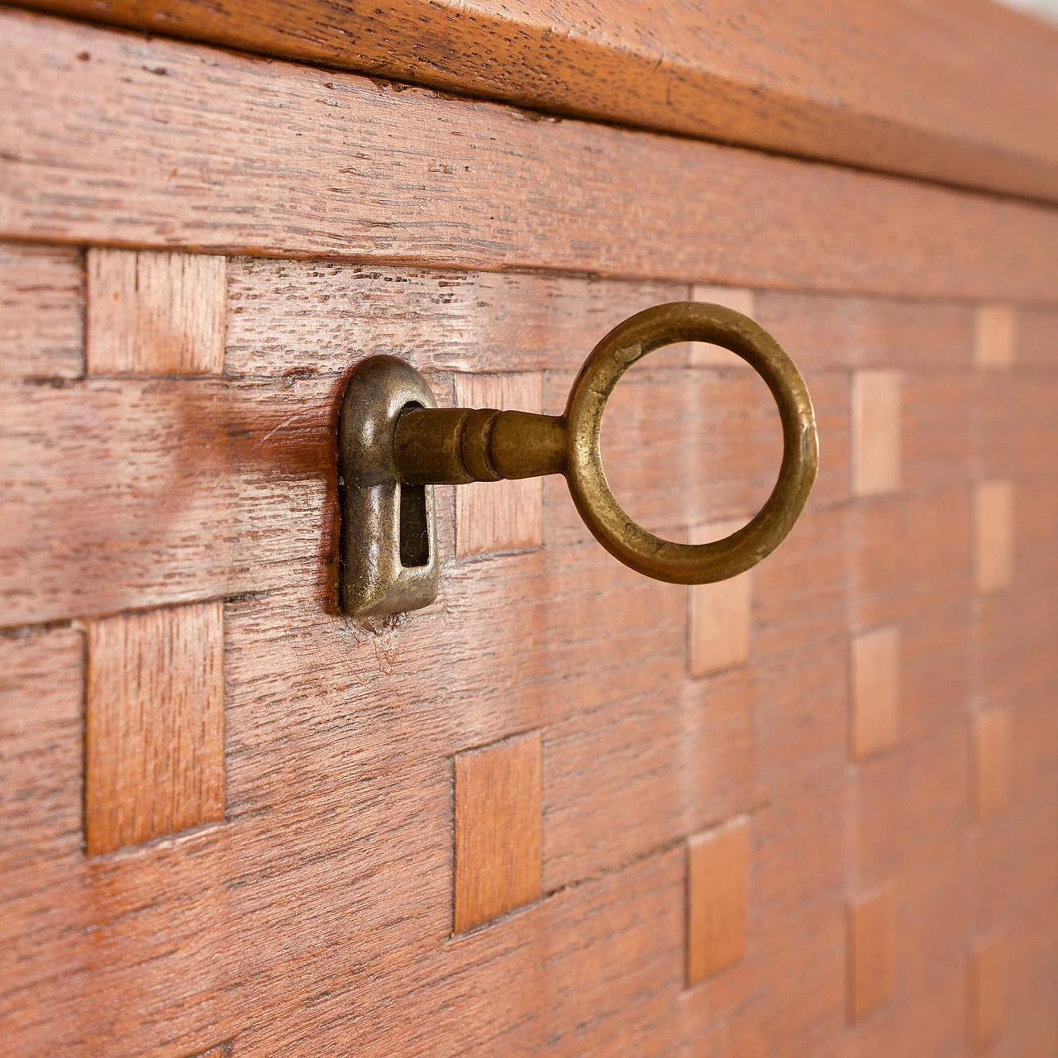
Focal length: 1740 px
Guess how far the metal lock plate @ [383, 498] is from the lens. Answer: The image puts the metal lock plate @ [383, 498] at a depth of 18.6 cm.
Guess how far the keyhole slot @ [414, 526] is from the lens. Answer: The image puts the keyhole slot @ [414, 526] at a depth of 19.1 cm.
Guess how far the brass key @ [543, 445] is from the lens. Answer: The image puts the brass key @ [543, 445] at a depth of 17.5 cm.
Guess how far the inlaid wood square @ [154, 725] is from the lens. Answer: The image puts the inlaid wood square @ [154, 725] at a depth of 17.3 cm.
